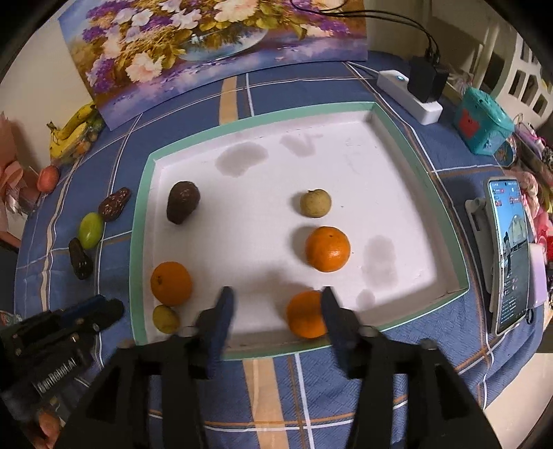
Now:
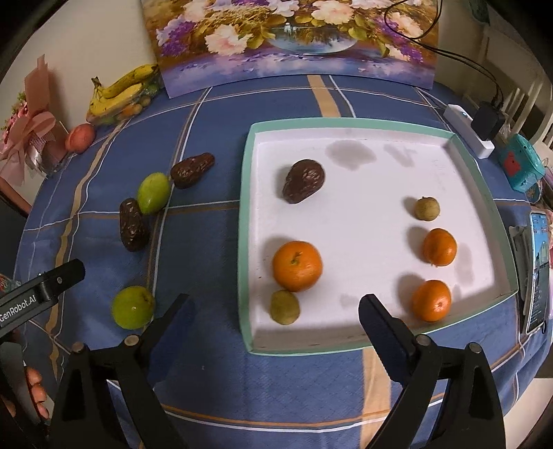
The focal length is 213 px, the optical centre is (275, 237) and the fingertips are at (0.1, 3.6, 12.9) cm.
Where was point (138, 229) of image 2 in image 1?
[81, 263]
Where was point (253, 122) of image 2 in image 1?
[152, 151]
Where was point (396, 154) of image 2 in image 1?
[294, 145]
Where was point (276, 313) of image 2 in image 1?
[156, 325]
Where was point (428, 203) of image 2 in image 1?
[310, 198]
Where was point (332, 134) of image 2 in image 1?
[223, 142]
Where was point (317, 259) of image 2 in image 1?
[184, 277]
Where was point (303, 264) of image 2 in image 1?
[166, 284]
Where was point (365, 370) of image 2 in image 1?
[247, 379]
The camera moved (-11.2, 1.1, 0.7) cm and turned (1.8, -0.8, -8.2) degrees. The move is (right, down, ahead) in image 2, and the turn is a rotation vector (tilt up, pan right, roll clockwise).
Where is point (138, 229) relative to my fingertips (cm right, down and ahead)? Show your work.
Match in image 1: (81, 263)
Lens distortion: too large to triangulate
Depth ≈ 18.4 cm
Right of the camera ≈ -14.0 cm
Down from the camera ≈ -0.8 cm
Offset = (right, down, depth) − fingertips = (-14.0, -0.8, 18.4) − (0.1, 3.6, 12.9) = (-14.1, -4.4, 5.5) cm
Between the fingers? no
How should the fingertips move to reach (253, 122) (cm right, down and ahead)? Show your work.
Match in image 1: (152, 151)
Lens distortion: too large to triangulate
Depth ≈ 26.1 cm
Right of the camera ≈ -3.1 cm
Down from the camera ≈ -15.8 cm
Offset = (right, down, depth) − fingertips = (-3.1, -15.8, 26.1) − (0.1, 3.6, 12.9) = (-3.2, -19.4, 13.2) cm
Between the fingers? no
